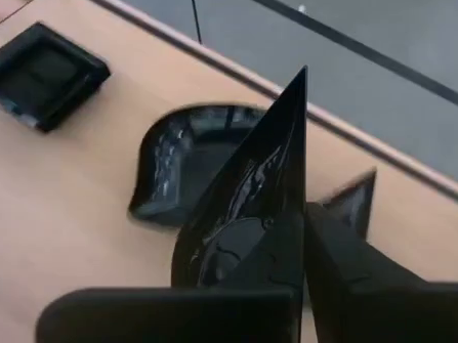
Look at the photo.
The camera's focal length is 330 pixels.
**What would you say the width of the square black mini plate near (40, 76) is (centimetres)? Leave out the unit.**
6.7

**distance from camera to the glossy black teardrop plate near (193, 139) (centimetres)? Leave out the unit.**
21.0

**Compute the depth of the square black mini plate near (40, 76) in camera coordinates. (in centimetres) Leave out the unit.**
22.1

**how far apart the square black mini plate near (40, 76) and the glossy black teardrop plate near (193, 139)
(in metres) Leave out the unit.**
0.115

